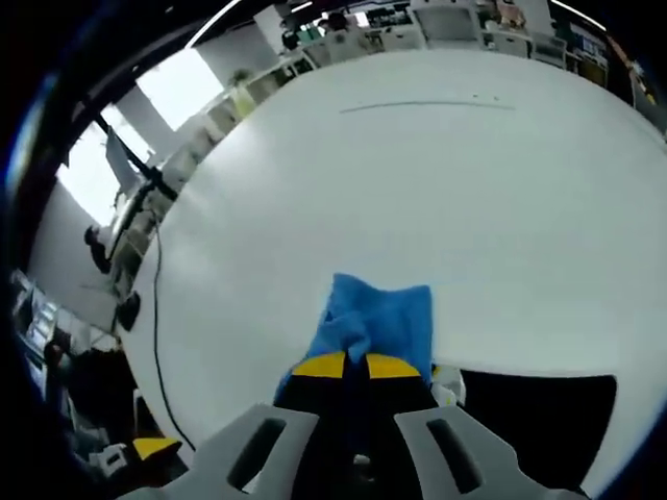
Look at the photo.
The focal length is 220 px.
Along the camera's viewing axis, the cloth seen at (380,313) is 113 mm out.
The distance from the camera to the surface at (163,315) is 238 mm.
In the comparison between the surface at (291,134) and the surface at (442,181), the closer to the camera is the surface at (442,181).
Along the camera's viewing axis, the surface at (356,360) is 98 mm out.
